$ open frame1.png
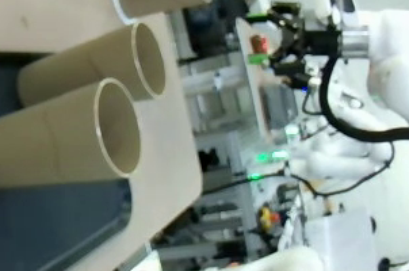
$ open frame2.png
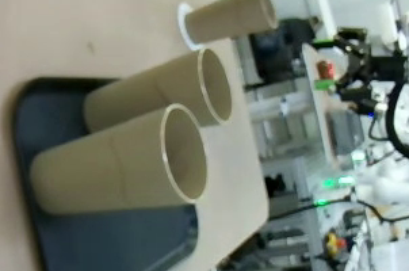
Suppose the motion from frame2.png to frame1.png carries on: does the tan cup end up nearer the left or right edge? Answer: left
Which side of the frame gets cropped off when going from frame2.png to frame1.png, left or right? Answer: left
